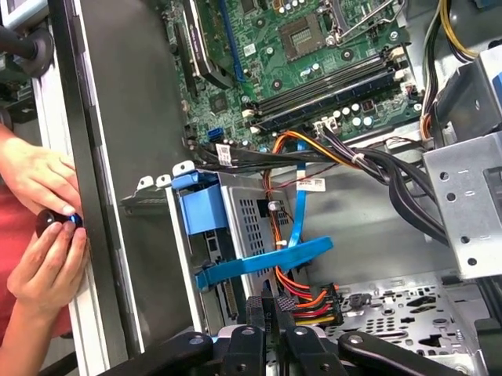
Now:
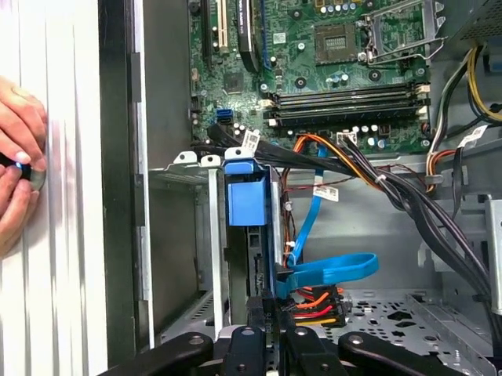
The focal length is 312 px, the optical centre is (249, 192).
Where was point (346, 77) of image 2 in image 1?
[317, 65]
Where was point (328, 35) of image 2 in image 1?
[292, 32]
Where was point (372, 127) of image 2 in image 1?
[353, 106]
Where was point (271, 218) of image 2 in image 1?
[227, 221]
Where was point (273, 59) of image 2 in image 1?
[245, 71]
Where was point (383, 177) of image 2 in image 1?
[361, 155]
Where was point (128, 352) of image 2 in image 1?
[123, 361]
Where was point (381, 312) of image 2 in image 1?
[403, 299]
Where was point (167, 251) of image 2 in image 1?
[172, 268]
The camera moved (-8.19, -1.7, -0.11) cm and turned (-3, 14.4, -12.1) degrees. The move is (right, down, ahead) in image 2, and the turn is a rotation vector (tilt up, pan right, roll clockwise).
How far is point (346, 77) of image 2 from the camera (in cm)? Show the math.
Match in image 1: (317, 65)
Lens distortion: small
With the camera's turn undone = (317, 65) rotated by (3, -14.4, 12.1) degrees = (265, 59)
Parallax in x = 265 − 346 = -81 px
Pixels from centre = 265 − 249 = 16 px
Depth = (focal length × move right − pixels from centre × move ahead) / parallax = (312 × (-8.19) − 16 × (-0.11)) / (-81) = (-2555.28 − (-1.76)) / (-81) = -2553.52 / (-81) = 31.5 cm
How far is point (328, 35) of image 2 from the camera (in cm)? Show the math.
Match in image 1: (292, 32)
Lens distortion: small
With the camera's turn undone = (292, 32) rotated by (3, -14.4, 12.1) degrees = (249, 18)
Parallax in x = 249 − 328 = -79 px
Pixels from centre = 249 − 249 = 0 px
Depth = (focal length × move right − pixels from centre × move ahead) / parallax = (312 × (-8.19) − 0 × (-0.11)) / (-79) = (-2555.28 − 0) / (-79) = -2555.28 / (-79) = 32.3 cm
